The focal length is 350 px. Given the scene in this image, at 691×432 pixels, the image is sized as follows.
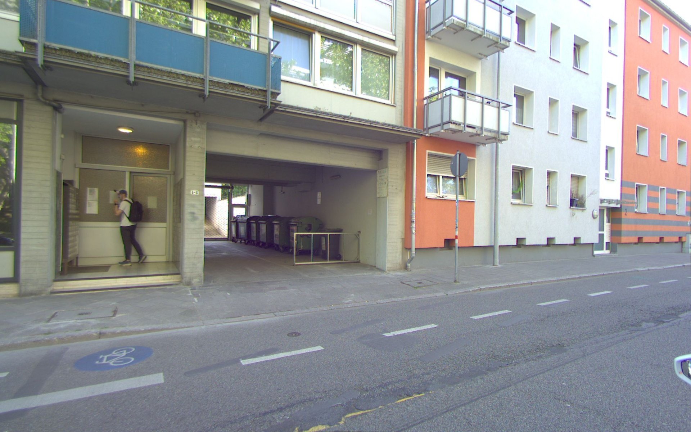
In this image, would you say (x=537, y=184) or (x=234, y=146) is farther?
(x=537, y=184)

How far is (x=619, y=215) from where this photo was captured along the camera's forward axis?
55.3 ft

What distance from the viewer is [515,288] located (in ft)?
27.3

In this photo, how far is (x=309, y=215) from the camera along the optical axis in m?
13.3

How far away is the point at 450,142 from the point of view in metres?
11.1

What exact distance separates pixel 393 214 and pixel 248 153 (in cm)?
430

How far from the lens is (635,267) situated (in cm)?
1254

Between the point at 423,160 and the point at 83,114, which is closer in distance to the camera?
the point at 83,114

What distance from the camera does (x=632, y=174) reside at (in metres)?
17.5

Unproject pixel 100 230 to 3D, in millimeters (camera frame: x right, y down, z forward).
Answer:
(-6113, 282, 8736)

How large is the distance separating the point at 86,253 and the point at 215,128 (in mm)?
4333

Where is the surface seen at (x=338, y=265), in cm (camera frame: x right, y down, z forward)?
(-29, 128, 1010)

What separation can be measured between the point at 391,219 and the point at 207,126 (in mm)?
5318

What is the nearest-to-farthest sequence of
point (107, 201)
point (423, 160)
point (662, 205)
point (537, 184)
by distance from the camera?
point (107, 201) < point (423, 160) < point (537, 184) < point (662, 205)

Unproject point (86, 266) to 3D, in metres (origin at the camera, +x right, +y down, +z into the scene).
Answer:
(-5.98, 1.06, 8.09)

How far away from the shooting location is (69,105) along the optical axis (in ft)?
21.7

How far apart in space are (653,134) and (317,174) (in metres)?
18.0

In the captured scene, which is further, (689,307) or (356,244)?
(356,244)

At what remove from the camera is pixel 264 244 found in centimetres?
1615

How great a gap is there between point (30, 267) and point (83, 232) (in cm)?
262

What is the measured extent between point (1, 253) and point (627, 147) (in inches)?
895

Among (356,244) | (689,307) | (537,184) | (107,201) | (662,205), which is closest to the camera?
(689,307)

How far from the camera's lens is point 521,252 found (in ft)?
43.7
